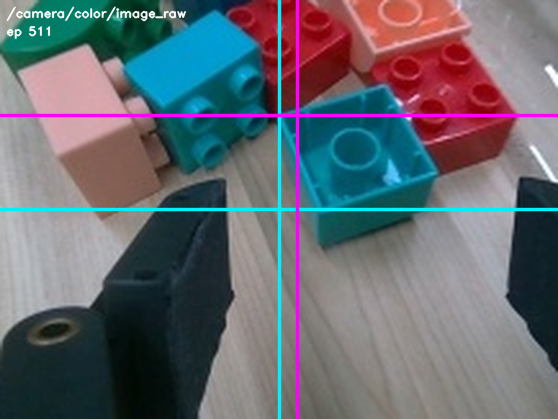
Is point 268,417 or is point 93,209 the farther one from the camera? point 93,209
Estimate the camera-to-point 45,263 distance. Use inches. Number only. 6.2
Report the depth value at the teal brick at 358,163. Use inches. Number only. 5.9
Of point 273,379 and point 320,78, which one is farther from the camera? point 320,78
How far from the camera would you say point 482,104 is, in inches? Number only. 5.7
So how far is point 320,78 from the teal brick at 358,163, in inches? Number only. 1.4
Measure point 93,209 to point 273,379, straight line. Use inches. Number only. 2.6
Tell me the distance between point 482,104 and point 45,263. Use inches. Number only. 4.9
